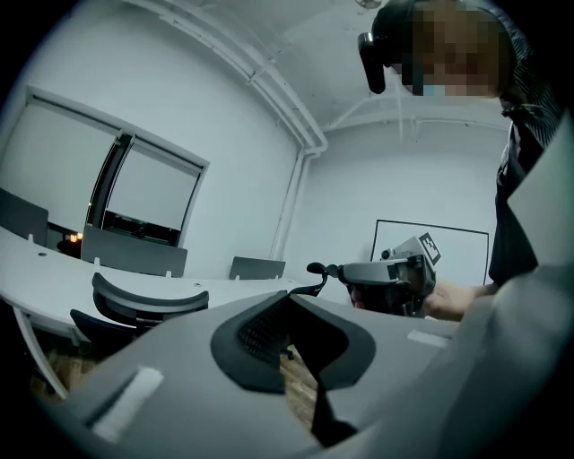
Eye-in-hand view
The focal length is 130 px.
distance camera the spot at (262, 244)
[m] Return JSON. -> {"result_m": 1.65}
What's the distance to the spot at (394, 150) from the camera position, in m? Return JSON. -> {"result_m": 1.46}
Estimate depth: the spot at (372, 133). [m] Return JSON. -> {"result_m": 1.70}
Given the spot at (316, 214) and the spot at (332, 285), return the one farther from the camera. Return JSON. -> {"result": "spot at (316, 214)"}
depth from camera for the spot at (354, 225)
[m] Return JSON. -> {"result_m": 1.57}
